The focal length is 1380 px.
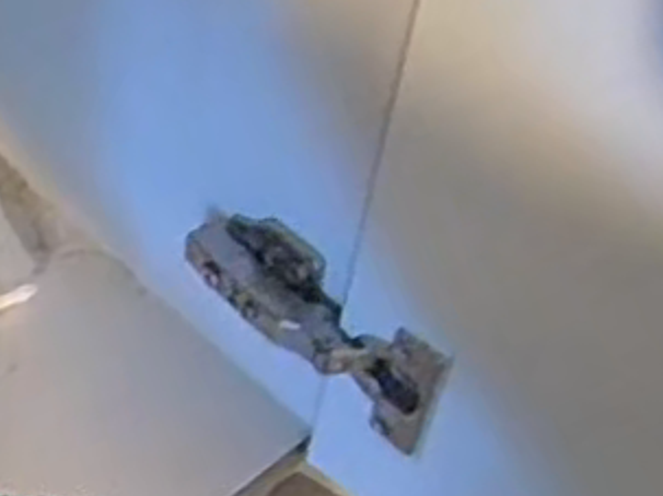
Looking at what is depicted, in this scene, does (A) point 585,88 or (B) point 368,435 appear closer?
(A) point 585,88

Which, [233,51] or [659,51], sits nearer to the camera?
[659,51]

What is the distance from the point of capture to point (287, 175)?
0.525m

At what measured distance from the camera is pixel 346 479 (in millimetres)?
584

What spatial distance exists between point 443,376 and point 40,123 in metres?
0.241

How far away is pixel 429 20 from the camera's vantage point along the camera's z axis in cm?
42.2

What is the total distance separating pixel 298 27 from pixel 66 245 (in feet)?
0.683

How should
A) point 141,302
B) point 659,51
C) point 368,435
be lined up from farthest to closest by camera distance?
point 141,302, point 368,435, point 659,51

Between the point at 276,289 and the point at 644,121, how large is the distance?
19.6 centimetres

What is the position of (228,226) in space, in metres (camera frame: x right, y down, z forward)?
(-0.042, -0.009, 0.562)

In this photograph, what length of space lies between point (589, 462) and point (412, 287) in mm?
85

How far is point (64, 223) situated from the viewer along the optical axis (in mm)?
668

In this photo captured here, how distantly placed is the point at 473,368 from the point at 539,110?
0.117 metres

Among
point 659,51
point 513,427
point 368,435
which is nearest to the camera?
point 659,51

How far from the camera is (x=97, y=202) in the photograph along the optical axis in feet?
2.088

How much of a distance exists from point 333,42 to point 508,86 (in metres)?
0.076

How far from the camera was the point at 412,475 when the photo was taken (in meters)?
0.552

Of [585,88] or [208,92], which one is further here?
[208,92]

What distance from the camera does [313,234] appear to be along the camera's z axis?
0.528 metres

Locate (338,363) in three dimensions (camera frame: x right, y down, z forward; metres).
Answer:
(0.002, 0.045, 0.536)

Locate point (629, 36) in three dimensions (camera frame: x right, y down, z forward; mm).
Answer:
(79, -57, 380)

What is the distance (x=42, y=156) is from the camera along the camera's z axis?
0.651 metres

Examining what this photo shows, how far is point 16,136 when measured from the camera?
0.659 m
